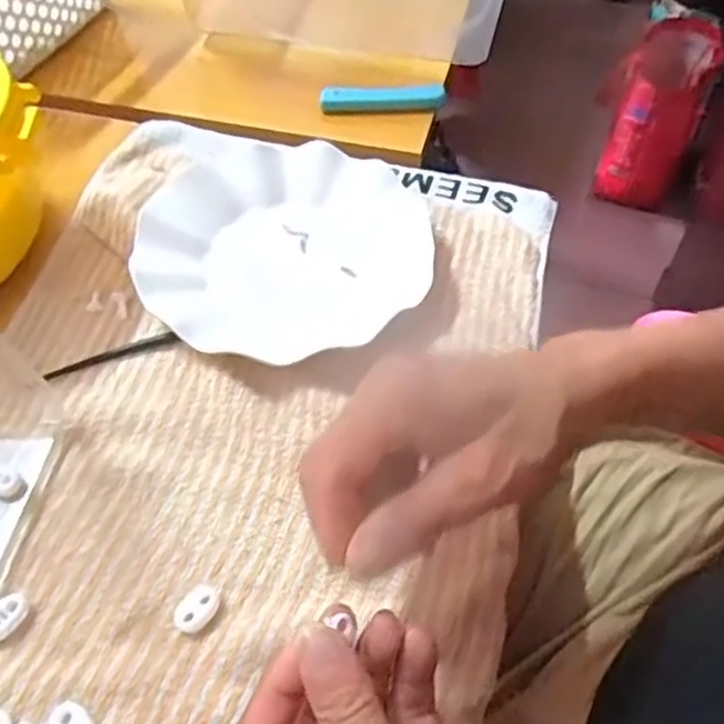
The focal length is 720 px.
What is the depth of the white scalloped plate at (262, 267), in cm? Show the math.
Edges: (130, 254), (435, 254)
True size ≈ 19.7 cm
Apparent size = 435 − 130 = 305 px
Distance from the camera = focal length × true size ÷ apparent size = 720 × 19.7 ÷ 305 = 46.5 cm
